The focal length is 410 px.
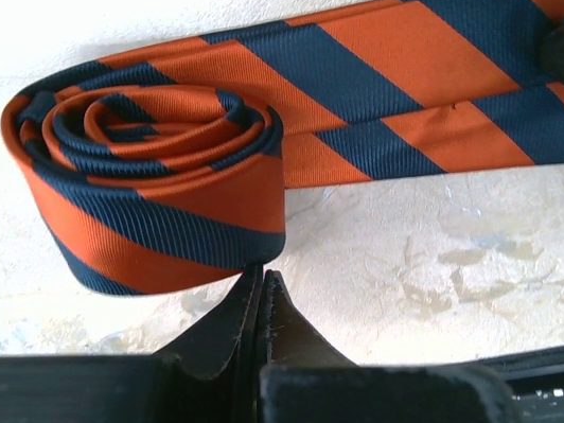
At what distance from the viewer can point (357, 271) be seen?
0.183 meters

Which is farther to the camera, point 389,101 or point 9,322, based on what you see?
point 9,322

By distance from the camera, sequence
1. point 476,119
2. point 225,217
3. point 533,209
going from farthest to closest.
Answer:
point 533,209 → point 476,119 → point 225,217

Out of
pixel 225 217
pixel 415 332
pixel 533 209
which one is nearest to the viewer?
pixel 225 217

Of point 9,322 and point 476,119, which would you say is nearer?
point 476,119

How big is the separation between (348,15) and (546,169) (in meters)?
0.096

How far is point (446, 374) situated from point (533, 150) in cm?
14.1

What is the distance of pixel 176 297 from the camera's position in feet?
0.640

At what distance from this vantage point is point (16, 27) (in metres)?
0.138

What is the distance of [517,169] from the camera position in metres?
0.156

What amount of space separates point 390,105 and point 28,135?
11.2 cm

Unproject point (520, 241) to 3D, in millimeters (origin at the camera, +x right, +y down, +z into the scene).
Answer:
(100, 12, 172)

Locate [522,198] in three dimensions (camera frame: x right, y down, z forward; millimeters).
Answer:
(95, -5, 162)

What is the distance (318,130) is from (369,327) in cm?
10.5

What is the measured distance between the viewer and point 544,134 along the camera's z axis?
0.467ft

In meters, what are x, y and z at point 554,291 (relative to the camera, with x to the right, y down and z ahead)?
(0.124, 0.036, 0.184)

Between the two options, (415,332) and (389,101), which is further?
(415,332)

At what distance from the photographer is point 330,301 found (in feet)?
0.631

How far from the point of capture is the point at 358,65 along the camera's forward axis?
133 millimetres

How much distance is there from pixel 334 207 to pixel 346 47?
6.3 cm

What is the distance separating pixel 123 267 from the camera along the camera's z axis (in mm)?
119

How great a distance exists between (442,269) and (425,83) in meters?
0.085

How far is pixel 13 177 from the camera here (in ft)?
0.548
